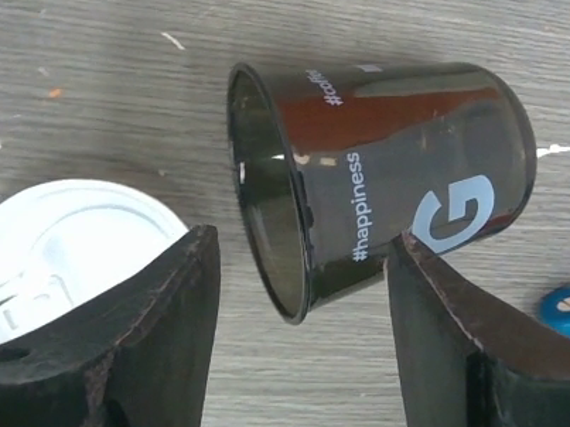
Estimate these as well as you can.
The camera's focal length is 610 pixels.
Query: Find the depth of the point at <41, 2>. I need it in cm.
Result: 22.2
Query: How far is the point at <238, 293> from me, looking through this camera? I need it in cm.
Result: 26.2
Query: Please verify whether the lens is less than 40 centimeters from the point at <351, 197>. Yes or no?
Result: Yes
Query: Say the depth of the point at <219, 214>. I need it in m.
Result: 0.252
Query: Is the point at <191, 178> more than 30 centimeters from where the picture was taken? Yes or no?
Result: No
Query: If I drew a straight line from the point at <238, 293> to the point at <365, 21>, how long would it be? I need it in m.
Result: 0.124
